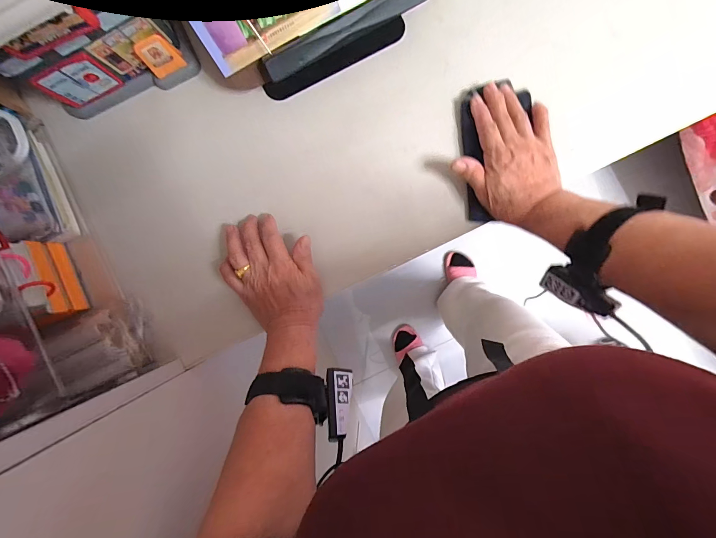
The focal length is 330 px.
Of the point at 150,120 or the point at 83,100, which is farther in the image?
the point at 150,120

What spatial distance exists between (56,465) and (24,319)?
5.13 inches

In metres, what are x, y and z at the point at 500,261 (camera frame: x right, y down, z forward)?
(0.476, -0.024, 1.109)

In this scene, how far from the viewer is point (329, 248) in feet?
1.387

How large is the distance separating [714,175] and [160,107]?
123.0cm

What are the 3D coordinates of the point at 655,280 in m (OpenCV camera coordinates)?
(0.228, 0.008, 0.255)

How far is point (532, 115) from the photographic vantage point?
0.380 meters

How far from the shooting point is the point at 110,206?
45.3 cm

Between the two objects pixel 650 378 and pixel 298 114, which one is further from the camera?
pixel 298 114

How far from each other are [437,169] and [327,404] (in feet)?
0.968

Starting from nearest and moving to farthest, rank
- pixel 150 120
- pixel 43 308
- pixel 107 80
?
pixel 43 308, pixel 107 80, pixel 150 120

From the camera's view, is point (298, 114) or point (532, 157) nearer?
point (532, 157)

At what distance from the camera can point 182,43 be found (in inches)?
15.92

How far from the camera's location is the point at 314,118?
41.1 centimetres

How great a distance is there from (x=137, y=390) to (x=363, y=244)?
29.1cm

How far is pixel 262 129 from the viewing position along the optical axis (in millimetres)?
429

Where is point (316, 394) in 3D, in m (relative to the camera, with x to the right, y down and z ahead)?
(-0.042, 0.127, 0.337)

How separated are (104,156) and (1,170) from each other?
0.424 feet

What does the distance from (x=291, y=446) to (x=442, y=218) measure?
0.293 metres

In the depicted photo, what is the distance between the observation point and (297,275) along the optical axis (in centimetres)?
37.2

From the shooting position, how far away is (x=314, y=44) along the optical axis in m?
0.366

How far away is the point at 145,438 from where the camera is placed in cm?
33.9

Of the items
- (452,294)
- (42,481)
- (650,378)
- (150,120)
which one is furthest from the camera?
(452,294)
